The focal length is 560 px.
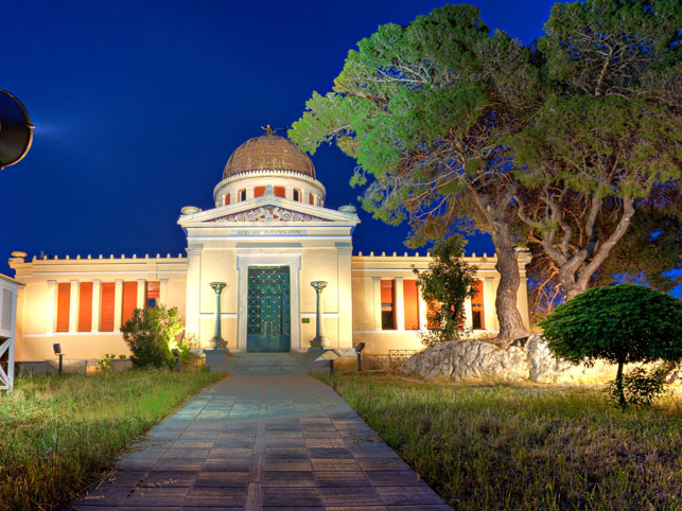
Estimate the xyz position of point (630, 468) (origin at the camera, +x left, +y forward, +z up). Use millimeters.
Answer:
(-2564, 5466, -1908)

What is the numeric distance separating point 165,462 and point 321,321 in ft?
66.5

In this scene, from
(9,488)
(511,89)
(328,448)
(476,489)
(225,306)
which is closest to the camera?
(9,488)

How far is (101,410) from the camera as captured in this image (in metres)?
8.18

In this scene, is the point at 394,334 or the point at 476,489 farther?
the point at 394,334

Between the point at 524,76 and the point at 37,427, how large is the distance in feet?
52.0

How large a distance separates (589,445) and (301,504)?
3507 millimetres

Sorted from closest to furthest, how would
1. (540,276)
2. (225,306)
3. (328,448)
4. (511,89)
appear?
(328,448)
(511,89)
(225,306)
(540,276)

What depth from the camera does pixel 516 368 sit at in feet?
54.3

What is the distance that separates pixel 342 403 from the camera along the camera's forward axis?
10315 millimetres

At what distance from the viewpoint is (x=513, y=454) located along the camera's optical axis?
231 inches

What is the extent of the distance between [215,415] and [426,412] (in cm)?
321

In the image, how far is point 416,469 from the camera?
5.40 meters

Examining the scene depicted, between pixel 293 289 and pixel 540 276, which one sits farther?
pixel 540 276

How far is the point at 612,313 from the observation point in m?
9.30

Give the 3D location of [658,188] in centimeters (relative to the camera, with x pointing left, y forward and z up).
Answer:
(-1110, 2147, 241)

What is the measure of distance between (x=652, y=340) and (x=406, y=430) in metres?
4.54

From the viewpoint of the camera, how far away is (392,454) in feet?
20.0

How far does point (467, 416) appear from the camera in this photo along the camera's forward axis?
7990 mm

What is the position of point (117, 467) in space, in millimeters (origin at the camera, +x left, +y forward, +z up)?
(2130, 5151, -2012)

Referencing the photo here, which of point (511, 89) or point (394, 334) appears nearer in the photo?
point (511, 89)

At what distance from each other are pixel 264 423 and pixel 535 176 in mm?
13030

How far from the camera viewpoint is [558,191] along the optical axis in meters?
21.0
